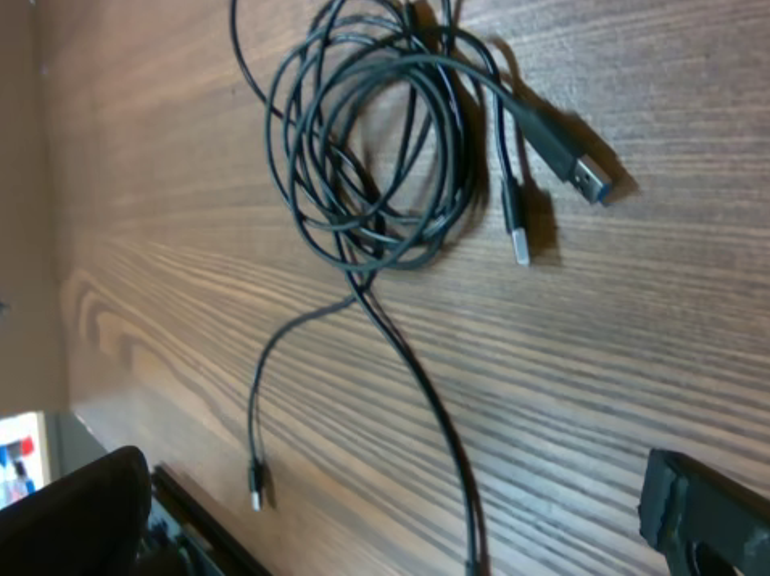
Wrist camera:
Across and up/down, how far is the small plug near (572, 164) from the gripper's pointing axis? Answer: 5.5 centimeters to the right, 3.6 centimeters up
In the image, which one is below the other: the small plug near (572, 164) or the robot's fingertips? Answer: the robot's fingertips
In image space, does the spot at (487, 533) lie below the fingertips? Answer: yes
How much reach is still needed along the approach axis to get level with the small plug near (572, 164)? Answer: 10.3 centimeters
